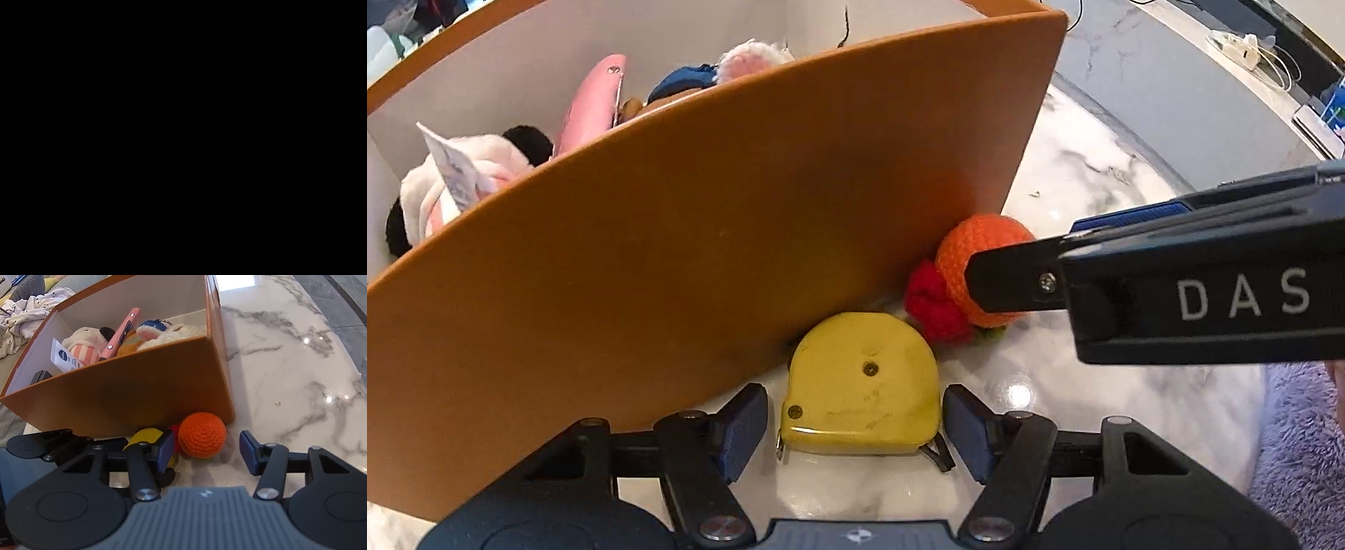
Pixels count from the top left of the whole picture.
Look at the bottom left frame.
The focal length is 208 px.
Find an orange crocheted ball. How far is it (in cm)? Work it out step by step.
Pixel: (203, 434)
Edge pixels: (177, 430), (226, 439)
Size in pixels = sqrt((226 - 177)^2 + (439 - 430)^2) = 50 px
Physical size ≈ 4.0 cm
Distance = focal length * physical size / size in pixels = 208 * 4.0 / 50 = 16.6 cm
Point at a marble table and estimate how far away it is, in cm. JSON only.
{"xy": [294, 354], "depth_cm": 24.2}
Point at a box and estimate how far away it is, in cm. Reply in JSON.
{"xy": [122, 390], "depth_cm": 15.5}
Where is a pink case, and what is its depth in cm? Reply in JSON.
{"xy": [120, 332], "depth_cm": 25.4}
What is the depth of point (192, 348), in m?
0.124
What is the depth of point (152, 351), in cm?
12.5
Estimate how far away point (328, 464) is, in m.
0.076
